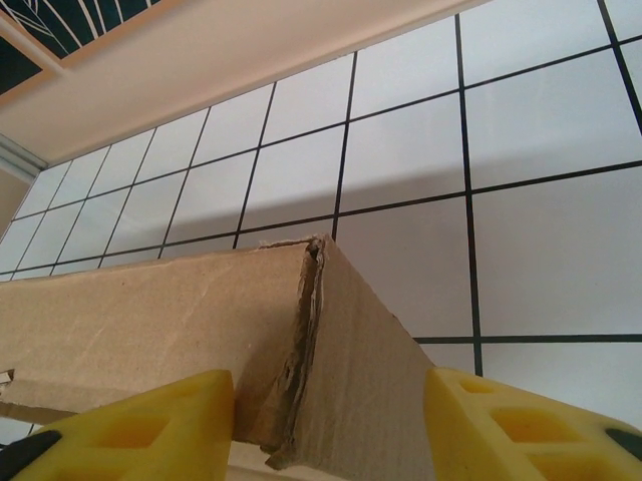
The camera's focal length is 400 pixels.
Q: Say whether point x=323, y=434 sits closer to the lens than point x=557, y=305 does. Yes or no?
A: yes
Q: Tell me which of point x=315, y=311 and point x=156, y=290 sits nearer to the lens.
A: point x=315, y=311
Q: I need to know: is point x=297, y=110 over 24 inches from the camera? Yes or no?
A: no
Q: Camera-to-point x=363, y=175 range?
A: 12.5 inches
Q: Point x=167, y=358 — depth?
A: 4.3 inches
